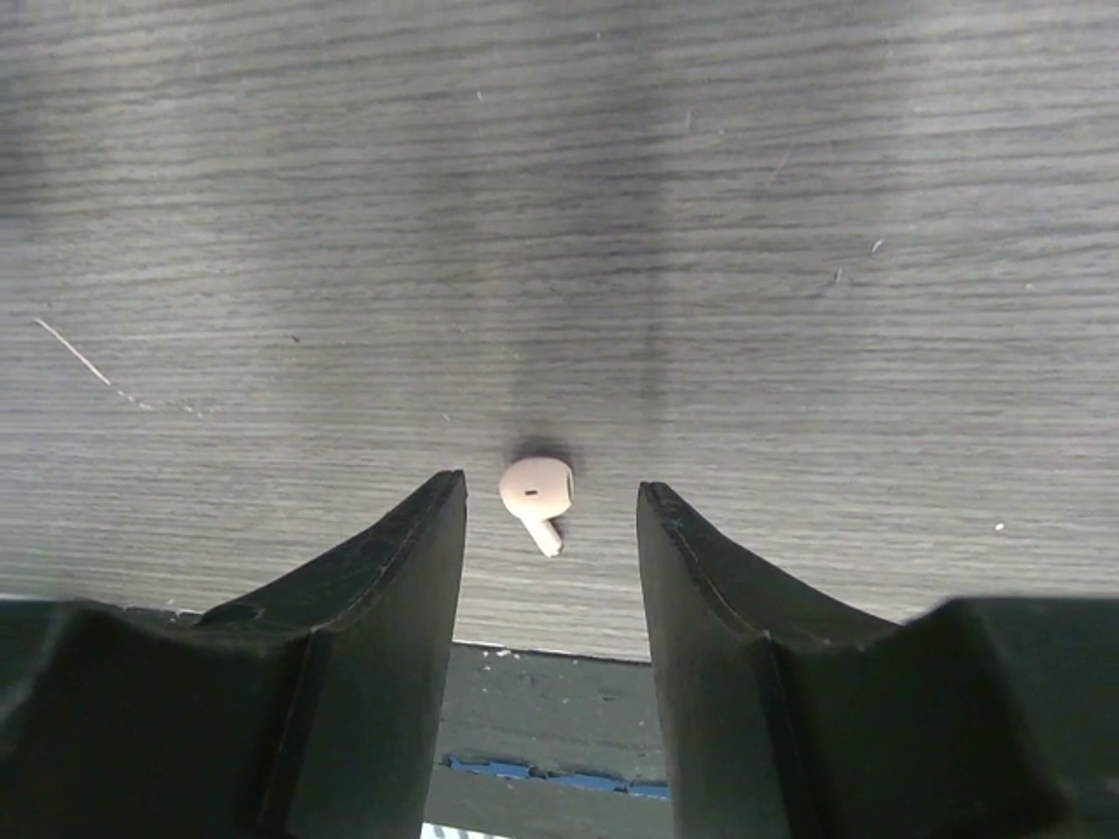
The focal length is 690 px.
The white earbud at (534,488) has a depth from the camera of 6.5 in.
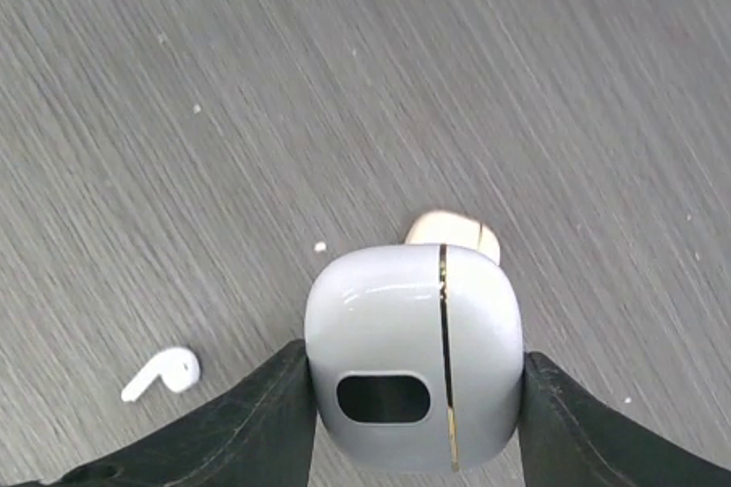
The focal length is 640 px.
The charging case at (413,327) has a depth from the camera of 4.7 in.
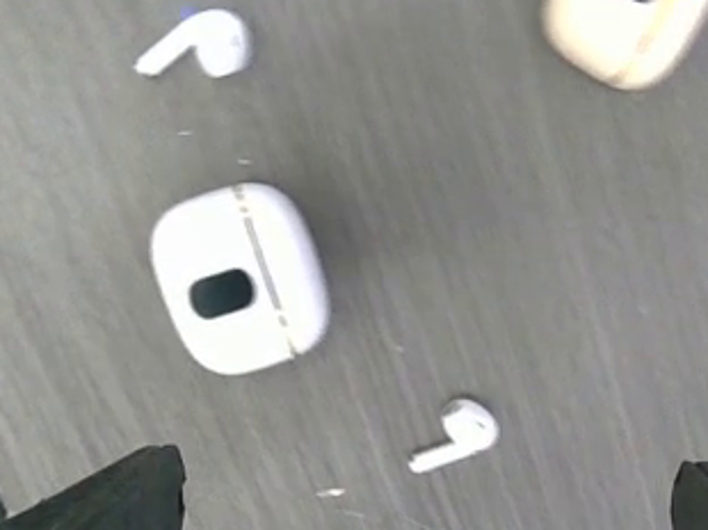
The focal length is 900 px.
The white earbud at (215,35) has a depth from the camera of 9.7 in.
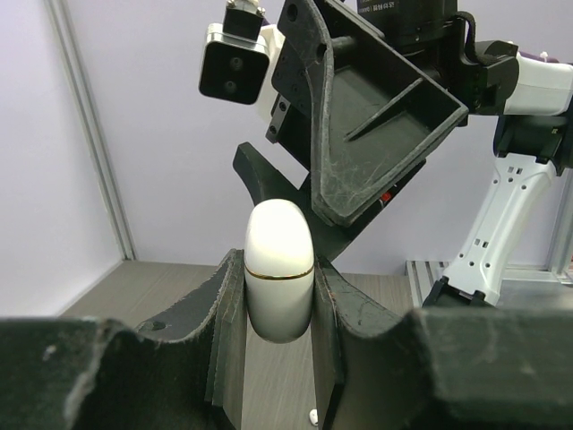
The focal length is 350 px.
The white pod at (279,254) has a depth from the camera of 4.1 in.
